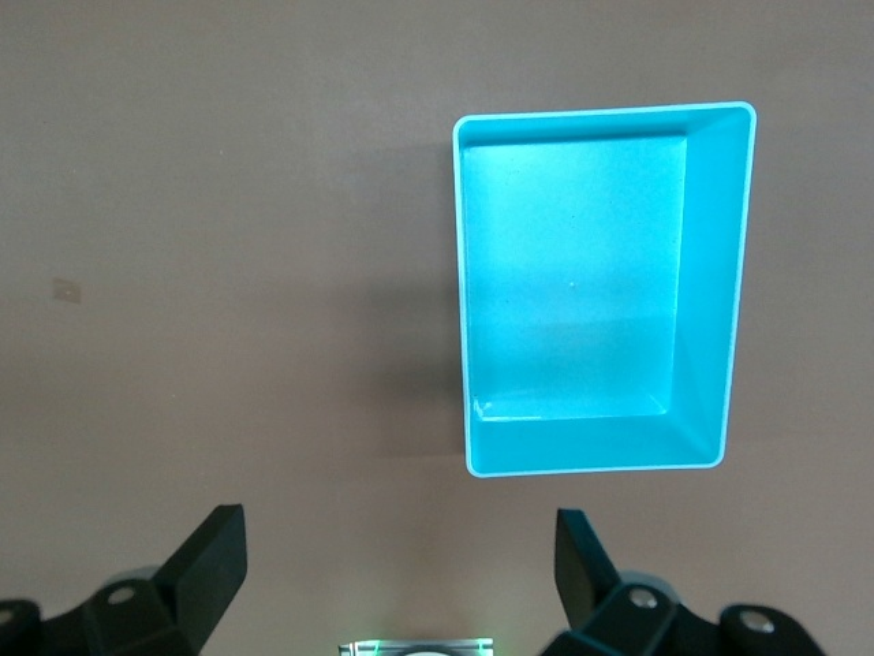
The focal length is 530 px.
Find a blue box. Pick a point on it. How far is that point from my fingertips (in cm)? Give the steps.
Where the fingertips would meet: at (405, 522), depth ~ 16.4 cm
Blue box: at (602, 217), depth ~ 53.8 cm
Forward = object depth - fingertip depth = 53.8 - 16.4 = 37.4 cm
Right of the fingertips ~ 17.7 cm
Down from the fingertips ~ -17.4 cm
Straight-line distance = sqrt(forward**2 + right**2 + down**2) = sqrt(37.4**2 + 17.7**2 + (-17.4)**2) = 44.9 cm
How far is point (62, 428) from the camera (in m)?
0.60
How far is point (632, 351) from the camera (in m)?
0.57
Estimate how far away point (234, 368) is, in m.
0.58
